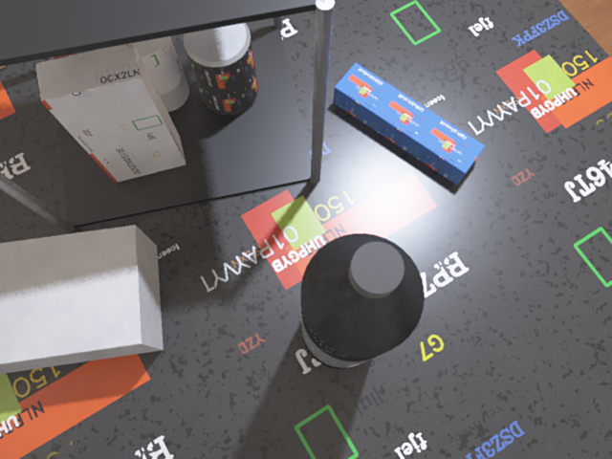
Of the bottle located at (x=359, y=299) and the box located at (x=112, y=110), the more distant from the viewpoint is the box.
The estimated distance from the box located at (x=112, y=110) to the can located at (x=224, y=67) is 13.3 centimetres.
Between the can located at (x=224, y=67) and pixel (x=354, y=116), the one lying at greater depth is pixel (x=354, y=116).
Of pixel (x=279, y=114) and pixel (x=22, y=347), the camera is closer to pixel (x=22, y=347).
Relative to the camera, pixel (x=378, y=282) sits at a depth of 28.8 centimetres.
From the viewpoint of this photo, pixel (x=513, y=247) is 61.7 centimetres away.
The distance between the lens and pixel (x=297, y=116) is 66.1 centimetres.
